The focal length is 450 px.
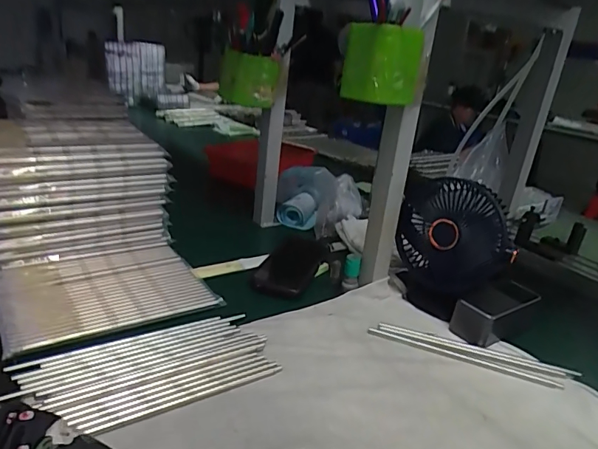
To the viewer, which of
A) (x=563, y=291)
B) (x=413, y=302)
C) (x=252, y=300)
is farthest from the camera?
(x=563, y=291)

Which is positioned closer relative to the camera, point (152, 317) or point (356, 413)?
point (356, 413)

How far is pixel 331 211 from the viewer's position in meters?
0.873

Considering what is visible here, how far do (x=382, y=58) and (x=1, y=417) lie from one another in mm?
467

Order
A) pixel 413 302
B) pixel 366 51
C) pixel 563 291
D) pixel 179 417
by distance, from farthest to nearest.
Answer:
pixel 563 291 > pixel 413 302 > pixel 366 51 > pixel 179 417

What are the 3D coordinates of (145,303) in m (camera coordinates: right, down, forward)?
(-0.194, 0.100, 0.571)

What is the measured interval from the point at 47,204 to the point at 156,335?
24.4cm

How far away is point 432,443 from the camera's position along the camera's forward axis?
42.8cm

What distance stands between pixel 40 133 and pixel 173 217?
222 millimetres

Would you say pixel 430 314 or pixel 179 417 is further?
pixel 430 314

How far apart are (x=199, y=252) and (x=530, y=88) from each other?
64.7cm

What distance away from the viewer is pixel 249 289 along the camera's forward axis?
0.643 m

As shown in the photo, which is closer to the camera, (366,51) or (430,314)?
(366,51)

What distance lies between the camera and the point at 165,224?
71.2cm

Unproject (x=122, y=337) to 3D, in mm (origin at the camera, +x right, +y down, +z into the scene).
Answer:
(-201, 129, 514)

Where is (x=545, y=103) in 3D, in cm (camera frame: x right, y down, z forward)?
(42.6, -21.0, 78.2)

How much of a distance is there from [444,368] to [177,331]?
1.052 ft

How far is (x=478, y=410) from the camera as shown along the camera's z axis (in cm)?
47.0

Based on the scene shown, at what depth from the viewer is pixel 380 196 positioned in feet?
2.091

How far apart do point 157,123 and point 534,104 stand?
59.68 inches

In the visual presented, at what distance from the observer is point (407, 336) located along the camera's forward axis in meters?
0.591

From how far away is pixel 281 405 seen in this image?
451mm

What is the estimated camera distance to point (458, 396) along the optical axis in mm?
492
